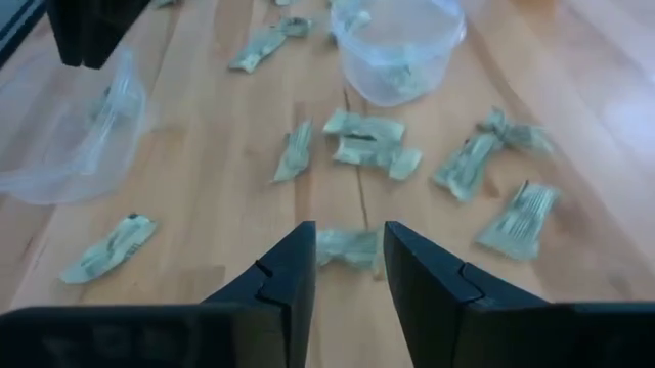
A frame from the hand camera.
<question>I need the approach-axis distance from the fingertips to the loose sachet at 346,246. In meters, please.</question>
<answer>Approx. 0.075 m.</answer>
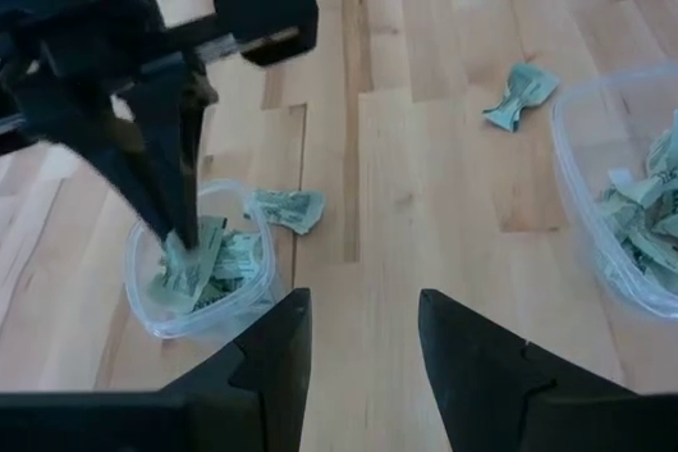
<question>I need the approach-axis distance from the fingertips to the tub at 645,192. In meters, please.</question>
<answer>Approx. 0.113 m.</answer>
